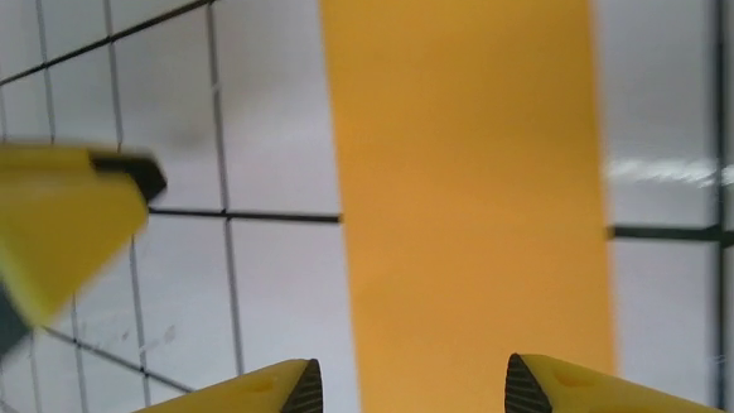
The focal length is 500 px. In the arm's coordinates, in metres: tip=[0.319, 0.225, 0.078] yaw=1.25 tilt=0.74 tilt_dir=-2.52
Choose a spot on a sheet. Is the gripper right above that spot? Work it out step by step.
Sheet: pixel (473, 217)
Spot straight below the gripper: (549, 301)
Gap right in the image ≈ -0.024 m
Gap up in the image ≈ 0.024 m
Image right, in the arm's axes = (cos(yaw), sin(yaw)) = (cos(1.25), sin(1.25)) = (0.315, 0.949)
Image up, in the arm's axes = (-sin(yaw), cos(yaw)) = (-0.949, 0.315)
Move = gap right × image right + gap up × image up = -0.024 × (0.315, 0.949) + 0.024 × (-0.949, 0.315) = (-0.030, -0.015) m
Goal = tip + move = (0.319, 0.225) + (-0.030, -0.015) = (0.289, 0.210) m
Distance to move = √((-0.030)² + (-0.015)²) = 0.034 m
Lined up (within 0.02 m)? 0.034 ≥ 0.02, so no
